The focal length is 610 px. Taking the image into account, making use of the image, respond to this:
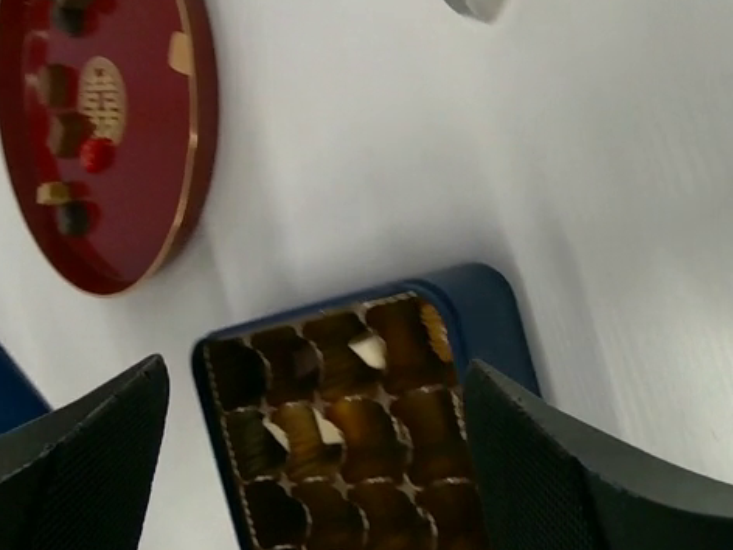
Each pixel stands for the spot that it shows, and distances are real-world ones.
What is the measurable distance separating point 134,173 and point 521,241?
309 mm

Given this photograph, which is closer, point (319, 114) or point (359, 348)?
point (359, 348)

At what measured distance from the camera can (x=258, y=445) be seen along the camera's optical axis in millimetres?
367

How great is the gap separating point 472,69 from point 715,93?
9.8 centimetres

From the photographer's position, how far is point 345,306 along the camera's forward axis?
0.903 feet

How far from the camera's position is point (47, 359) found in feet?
1.999

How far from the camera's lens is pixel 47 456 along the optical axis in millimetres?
83

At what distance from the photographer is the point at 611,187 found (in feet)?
0.828

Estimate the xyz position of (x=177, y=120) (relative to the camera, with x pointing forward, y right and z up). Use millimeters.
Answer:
(411, -129, 106)

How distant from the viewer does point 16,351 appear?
0.656 metres

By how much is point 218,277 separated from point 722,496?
14.59 inches

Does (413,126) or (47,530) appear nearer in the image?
(47,530)

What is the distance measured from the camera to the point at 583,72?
0.252 metres

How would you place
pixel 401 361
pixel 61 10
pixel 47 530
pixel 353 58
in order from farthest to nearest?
pixel 61 10 > pixel 353 58 > pixel 401 361 > pixel 47 530

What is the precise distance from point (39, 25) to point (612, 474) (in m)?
0.582

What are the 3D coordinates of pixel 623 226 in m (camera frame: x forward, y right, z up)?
(0.252, 0.103, 0.019)

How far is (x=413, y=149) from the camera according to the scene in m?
0.305
